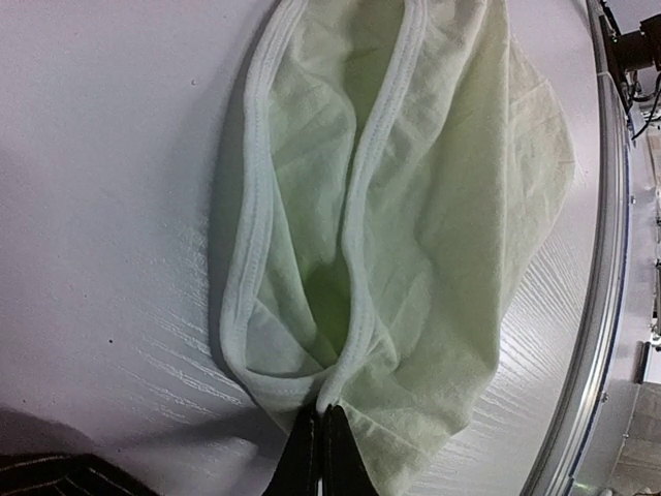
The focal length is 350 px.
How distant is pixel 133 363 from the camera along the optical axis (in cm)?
7.4

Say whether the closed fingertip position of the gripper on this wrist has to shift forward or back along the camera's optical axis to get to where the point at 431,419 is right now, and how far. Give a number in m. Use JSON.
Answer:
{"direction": "forward", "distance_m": 0.023}

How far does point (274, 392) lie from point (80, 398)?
52 mm

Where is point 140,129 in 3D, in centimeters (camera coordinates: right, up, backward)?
(-4.4, 2.8, -7.7)

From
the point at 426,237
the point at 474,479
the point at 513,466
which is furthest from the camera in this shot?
the point at 513,466

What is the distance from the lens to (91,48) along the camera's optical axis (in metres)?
0.07

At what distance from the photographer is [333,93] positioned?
102 millimetres

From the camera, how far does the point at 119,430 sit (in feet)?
0.23

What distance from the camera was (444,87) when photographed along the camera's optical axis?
0.12 meters

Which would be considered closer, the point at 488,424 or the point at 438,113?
the point at 438,113

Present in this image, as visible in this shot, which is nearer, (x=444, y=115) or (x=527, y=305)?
(x=444, y=115)

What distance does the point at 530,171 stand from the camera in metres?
0.17

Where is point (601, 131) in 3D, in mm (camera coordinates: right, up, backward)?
(323, 126, -302)

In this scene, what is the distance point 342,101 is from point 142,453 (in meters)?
0.12

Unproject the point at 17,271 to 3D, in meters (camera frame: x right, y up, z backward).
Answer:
(-0.070, -0.007, -0.060)

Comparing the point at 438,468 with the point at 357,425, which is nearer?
the point at 357,425

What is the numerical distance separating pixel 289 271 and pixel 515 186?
0.415ft

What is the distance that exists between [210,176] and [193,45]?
0.125 feet

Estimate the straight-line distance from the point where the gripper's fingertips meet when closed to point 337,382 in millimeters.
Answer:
14

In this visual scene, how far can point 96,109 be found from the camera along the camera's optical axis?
7.1 cm

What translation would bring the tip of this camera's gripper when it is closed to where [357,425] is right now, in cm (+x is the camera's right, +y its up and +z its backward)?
(1.2, -0.6, -0.9)

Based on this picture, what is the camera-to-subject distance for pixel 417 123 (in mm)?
116

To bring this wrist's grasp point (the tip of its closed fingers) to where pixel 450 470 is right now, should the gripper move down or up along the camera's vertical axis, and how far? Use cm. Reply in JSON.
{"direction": "down", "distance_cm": 5.7}

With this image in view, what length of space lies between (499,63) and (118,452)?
209 millimetres

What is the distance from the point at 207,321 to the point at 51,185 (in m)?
0.05

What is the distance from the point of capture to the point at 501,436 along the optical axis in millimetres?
161

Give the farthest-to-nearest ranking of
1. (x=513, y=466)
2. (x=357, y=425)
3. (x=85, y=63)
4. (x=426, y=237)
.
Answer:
1. (x=513, y=466)
2. (x=426, y=237)
3. (x=357, y=425)
4. (x=85, y=63)
